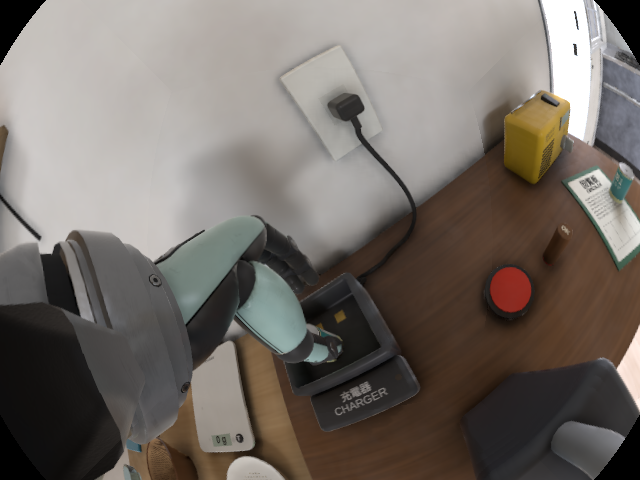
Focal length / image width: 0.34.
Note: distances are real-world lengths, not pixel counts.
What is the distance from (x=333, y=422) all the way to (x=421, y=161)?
1.130 feet

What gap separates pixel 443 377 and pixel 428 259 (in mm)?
151

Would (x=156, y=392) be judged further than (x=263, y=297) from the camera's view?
No

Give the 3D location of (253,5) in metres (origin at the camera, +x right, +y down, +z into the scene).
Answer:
(-0.058, -0.206, 0.106)

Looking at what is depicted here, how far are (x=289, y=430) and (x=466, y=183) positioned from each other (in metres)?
0.474

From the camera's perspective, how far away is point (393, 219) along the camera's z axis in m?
0.333

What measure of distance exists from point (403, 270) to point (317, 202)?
14.4cm

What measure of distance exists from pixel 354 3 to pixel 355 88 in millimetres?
100

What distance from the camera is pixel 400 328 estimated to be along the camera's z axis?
0.236 metres

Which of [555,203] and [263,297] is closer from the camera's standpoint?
[263,297]

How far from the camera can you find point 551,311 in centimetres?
13.8

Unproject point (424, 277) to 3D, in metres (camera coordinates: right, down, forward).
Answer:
(0.133, 0.048, 0.256)

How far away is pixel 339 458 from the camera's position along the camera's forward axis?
168 mm

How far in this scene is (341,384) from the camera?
196 mm

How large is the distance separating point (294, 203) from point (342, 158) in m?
0.078

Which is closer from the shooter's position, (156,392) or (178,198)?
(156,392)

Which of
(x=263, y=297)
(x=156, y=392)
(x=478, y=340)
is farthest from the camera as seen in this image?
(x=478, y=340)

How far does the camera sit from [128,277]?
0.115 feet

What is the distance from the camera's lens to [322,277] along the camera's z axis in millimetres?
340

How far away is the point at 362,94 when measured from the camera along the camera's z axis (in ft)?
0.617

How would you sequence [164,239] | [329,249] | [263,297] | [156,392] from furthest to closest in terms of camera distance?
[329,249] > [164,239] > [263,297] > [156,392]

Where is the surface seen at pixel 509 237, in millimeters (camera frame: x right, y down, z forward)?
(249, -3, 213)

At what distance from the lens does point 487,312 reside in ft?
0.618
